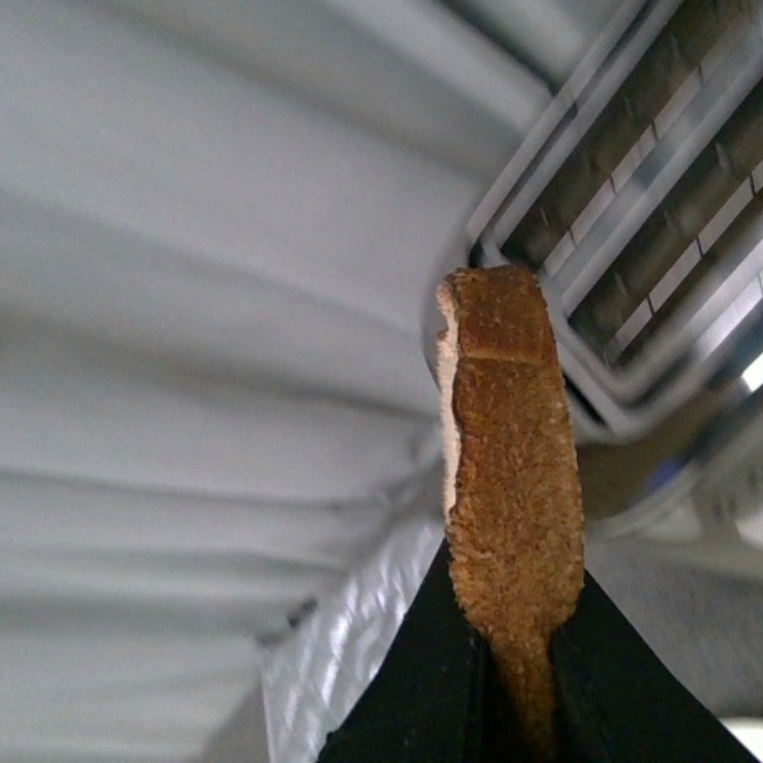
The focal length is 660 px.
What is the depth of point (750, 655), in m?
0.306
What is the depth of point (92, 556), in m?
0.463
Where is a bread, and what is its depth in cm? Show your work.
Location: (512, 489)
Opposite edges: (446, 517), (580, 511)
Size in pixels = sqrt((580 - 446)^2 + (517 - 511)^2) = 134 px
Actual size: about 1.6 cm
Depth = focal length * actual size / size in pixels = 660 * 1.6 / 134 = 7.9 cm
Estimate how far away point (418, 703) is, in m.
0.062
